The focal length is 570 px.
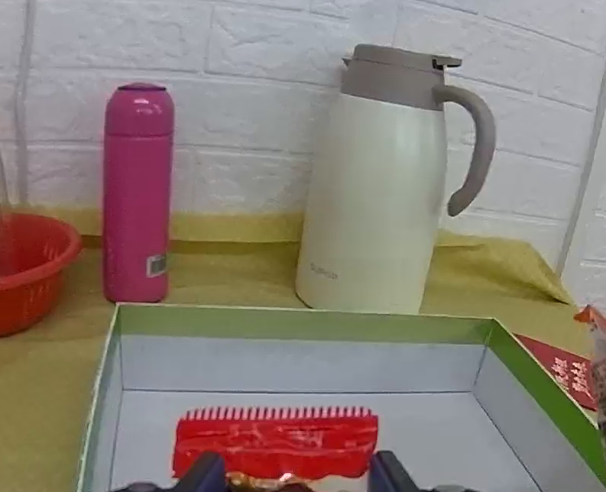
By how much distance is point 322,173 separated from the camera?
53.7 centimetres

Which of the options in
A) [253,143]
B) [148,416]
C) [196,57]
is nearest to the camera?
[148,416]

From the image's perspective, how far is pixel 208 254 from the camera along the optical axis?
0.605 metres

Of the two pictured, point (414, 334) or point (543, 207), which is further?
point (543, 207)

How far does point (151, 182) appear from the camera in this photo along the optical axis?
19.38 inches

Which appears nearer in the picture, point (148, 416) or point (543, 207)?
point (148, 416)

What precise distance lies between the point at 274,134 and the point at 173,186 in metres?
0.118

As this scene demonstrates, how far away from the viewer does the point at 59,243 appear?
0.504 m

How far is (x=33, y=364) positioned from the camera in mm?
396

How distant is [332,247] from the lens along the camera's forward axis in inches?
21.17

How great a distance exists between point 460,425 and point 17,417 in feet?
1.041

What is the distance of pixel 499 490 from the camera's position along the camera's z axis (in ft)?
1.090

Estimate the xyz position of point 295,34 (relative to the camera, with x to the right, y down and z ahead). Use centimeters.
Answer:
(-0.8, -21.8, 55.9)

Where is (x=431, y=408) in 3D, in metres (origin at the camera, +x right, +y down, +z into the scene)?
(0.099, 0.122, 0.415)

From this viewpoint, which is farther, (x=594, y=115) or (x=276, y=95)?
(x=594, y=115)

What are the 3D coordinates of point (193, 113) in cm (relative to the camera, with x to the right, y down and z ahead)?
(-11.0, -13.7, 56.5)

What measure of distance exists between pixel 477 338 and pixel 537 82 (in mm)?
377

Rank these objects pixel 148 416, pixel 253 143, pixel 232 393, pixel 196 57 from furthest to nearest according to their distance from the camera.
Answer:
pixel 253 143
pixel 196 57
pixel 232 393
pixel 148 416

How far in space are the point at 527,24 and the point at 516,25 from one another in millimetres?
16

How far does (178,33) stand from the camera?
533 mm

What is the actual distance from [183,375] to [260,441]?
260mm

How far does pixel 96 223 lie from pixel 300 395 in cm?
29.7

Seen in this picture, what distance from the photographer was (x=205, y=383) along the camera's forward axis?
0.392 m
